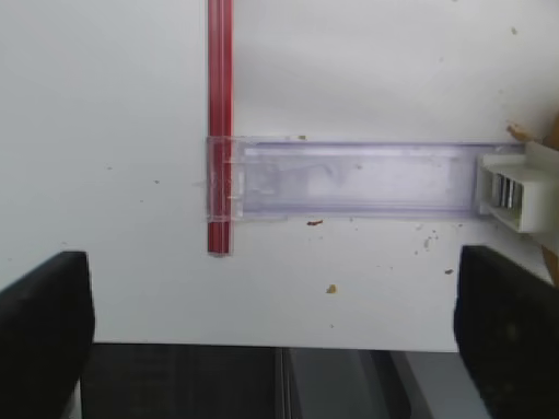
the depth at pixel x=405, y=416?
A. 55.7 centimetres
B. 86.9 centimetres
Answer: A
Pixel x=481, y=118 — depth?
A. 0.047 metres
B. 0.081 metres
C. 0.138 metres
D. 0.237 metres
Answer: D
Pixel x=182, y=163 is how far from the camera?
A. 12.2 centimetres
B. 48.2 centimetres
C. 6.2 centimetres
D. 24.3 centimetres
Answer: D
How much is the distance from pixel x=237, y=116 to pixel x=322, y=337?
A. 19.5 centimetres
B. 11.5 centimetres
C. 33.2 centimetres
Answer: B
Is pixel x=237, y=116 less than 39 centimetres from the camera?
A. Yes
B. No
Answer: A
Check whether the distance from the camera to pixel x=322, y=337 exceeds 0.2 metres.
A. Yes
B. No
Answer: A
